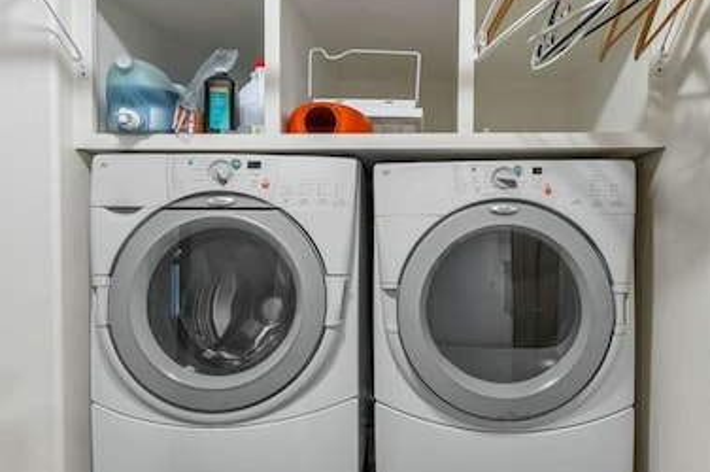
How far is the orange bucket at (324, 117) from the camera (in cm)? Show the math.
Endpoints: (286, 122), (371, 122)
True size ≈ 20.3 cm
Apparent size = 371 - 286 = 85 px
Focal length ≈ 520 px
Depth = focal length · true size / apparent size = 520 · 20.3 / 85 = 124.2 cm
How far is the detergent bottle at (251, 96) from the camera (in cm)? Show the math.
Endpoints: (257, 60), (256, 133)
True size ≈ 17.6 cm
Apparent size = √((257 - 256)² + (133 - 60)²) = 73 px
Depth = focal length · true size / apparent size = 520 · 17.6 / 73 = 125.4 cm
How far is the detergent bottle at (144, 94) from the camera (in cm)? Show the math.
Endpoints: (125, 54), (125, 134)
True size ≈ 18.8 cm
Apparent size = 134 - 54 = 80 px
Depth = focal length · true size / apparent size = 520 · 18.8 / 80 = 122.2 cm
